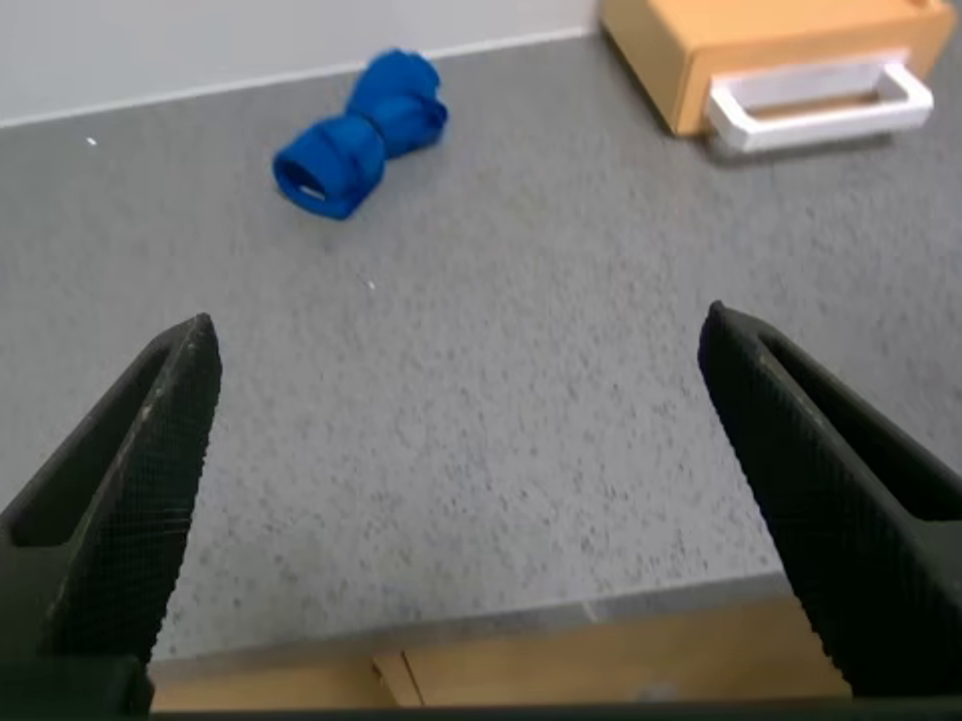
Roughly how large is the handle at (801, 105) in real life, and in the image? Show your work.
Real size ~ 15.3 cm
Edge pixels: (710, 118), (925, 88)
Apparent size = sqrt((925 - 710)**2 + (118 - 88)**2) = 217 px
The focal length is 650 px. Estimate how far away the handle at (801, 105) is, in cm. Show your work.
Distance = focal length * real size / apparent size = 650 * 15.3 / 217 = 45.8 cm
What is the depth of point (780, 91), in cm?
49.8
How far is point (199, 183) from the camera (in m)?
0.567
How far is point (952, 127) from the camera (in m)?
0.506
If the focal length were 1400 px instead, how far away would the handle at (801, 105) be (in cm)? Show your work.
Distance = focal length * real size / apparent size = 1400 * 15.3 / 217 = 98.7 cm
